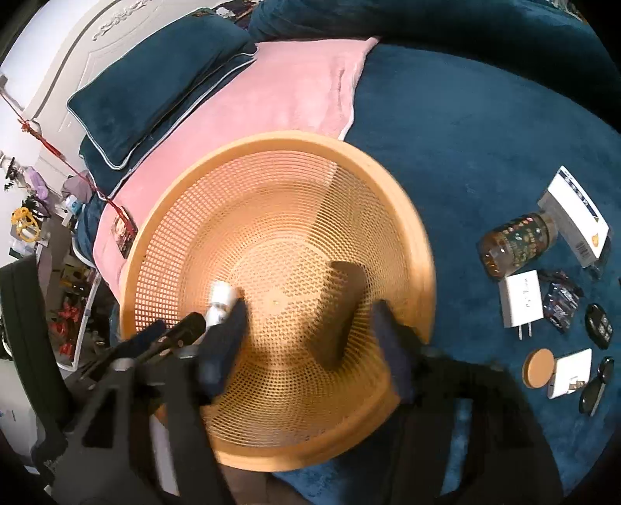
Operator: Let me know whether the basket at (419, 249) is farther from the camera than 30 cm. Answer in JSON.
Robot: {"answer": false}
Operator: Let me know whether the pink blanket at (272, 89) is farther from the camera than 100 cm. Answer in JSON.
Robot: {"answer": false}
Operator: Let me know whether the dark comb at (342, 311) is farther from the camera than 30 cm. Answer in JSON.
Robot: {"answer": false}
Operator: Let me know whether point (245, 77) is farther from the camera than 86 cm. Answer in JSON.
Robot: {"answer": false}
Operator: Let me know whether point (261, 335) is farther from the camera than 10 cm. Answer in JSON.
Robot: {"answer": true}
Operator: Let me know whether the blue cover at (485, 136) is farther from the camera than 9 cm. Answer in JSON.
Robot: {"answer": true}
